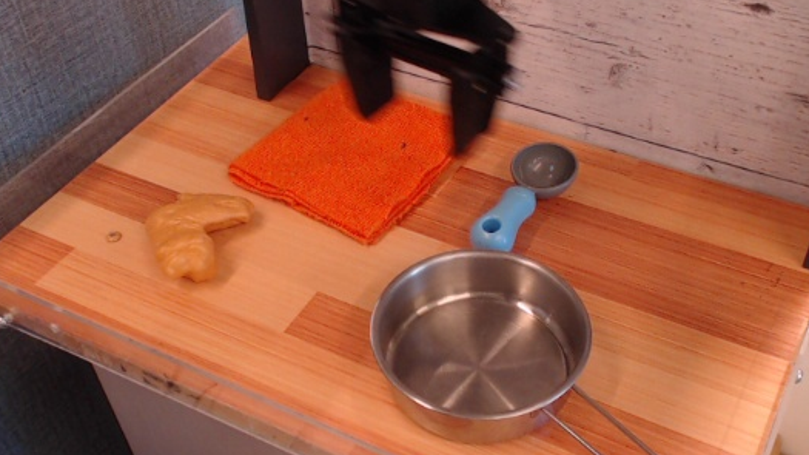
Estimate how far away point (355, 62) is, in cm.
45.3
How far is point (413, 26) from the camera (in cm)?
41.8
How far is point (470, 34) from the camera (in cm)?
40.8
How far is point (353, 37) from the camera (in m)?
0.44
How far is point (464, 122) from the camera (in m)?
0.43
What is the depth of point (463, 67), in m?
0.42
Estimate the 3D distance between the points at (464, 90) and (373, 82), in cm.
6.6
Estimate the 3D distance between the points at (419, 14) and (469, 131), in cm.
5.9
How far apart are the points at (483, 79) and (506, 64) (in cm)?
1.3
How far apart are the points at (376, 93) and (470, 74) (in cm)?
7.6
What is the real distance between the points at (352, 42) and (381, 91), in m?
0.04
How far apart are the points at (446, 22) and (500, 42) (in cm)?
2.9
